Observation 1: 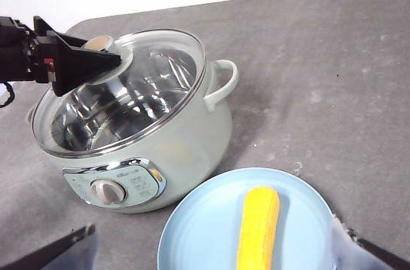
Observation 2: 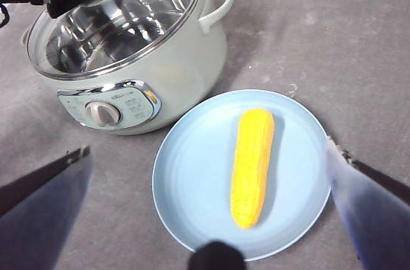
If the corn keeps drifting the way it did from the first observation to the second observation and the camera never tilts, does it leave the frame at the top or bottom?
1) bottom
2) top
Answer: 2) top
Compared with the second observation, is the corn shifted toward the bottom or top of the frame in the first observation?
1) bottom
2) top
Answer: 1) bottom
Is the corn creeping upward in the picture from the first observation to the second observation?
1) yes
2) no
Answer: 1) yes
